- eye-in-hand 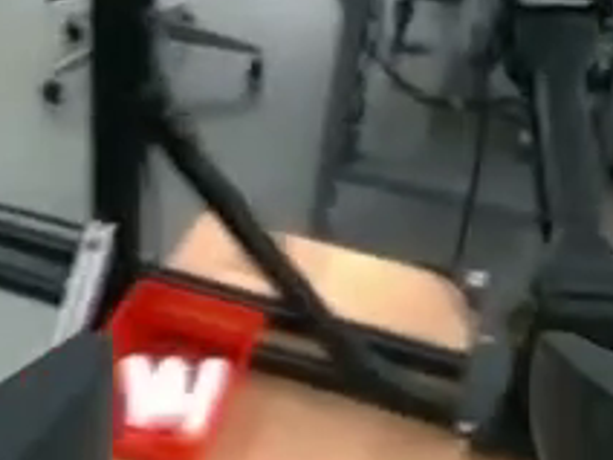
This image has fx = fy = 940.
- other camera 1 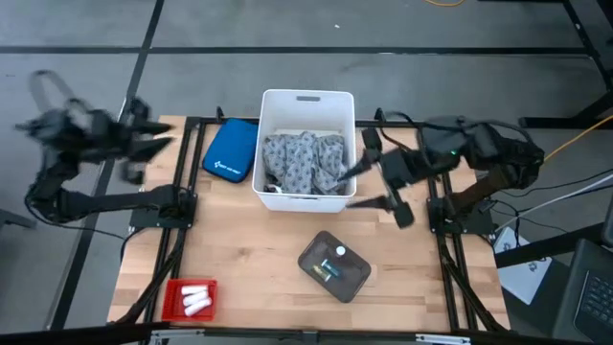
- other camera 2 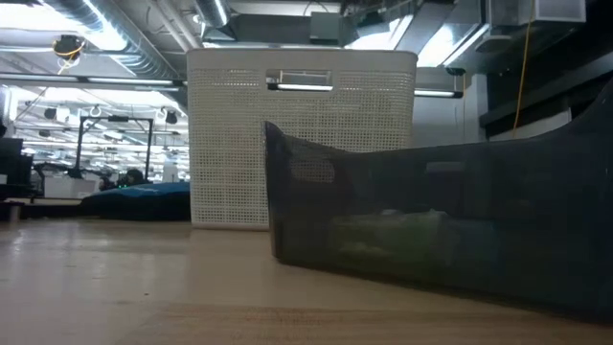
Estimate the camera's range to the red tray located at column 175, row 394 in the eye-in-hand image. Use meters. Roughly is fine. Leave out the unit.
0.71
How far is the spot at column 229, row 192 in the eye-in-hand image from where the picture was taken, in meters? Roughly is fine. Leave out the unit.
0.72
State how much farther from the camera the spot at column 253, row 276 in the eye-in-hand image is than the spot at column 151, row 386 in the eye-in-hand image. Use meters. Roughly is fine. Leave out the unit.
0.12
